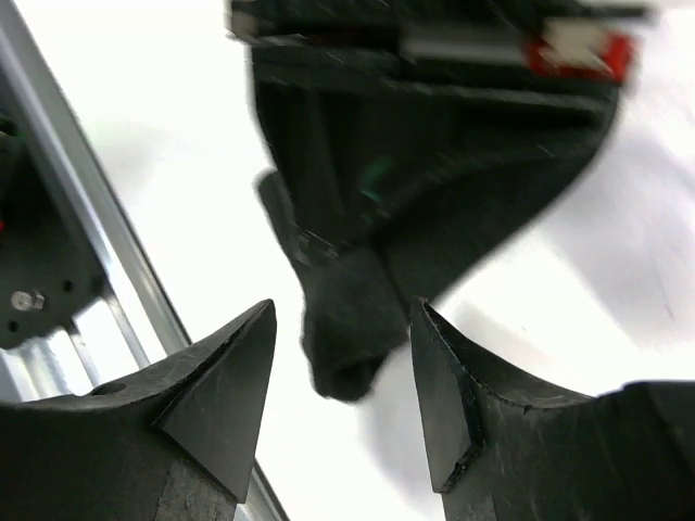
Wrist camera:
How far are the spot at pixel (483, 480) and the spot at pixel (357, 402) from each other?
a. 10.2 inches
b. 5.2 inches
Answer: b.
How far are the spot at pixel (321, 304) and the spot at pixel (482, 399) from each other?
a. 2.2 inches
b. 1.2 inches
c. 4.1 inches
d. 7.7 inches
Answer: c.
How far are the spot at pixel (253, 248) and the spot at pixel (646, 127) from each other?
a. 4.3 inches
b. 2.6 inches
c. 1.6 inches
d. 7.1 inches
Answer: d.
Work out whether the spot at pixel (483, 480) or the spot at pixel (321, 304) is the more distant one.
a. the spot at pixel (483, 480)
b. the spot at pixel (321, 304)
Answer: b.
which one closer to camera, the spot at pixel (646, 127) or the spot at pixel (196, 286)?
a. the spot at pixel (196, 286)
b. the spot at pixel (646, 127)
Answer: b.
